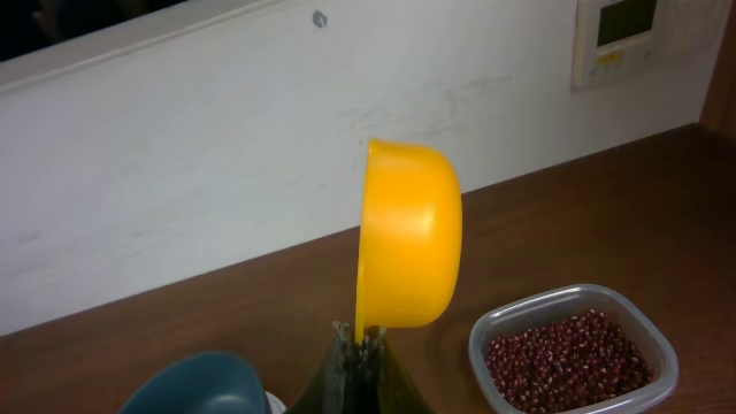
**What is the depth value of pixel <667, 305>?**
415 millimetres

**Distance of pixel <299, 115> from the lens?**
535 millimetres

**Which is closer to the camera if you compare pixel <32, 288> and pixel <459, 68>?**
pixel <459, 68>

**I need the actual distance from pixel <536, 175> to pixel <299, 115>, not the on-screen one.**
416 millimetres

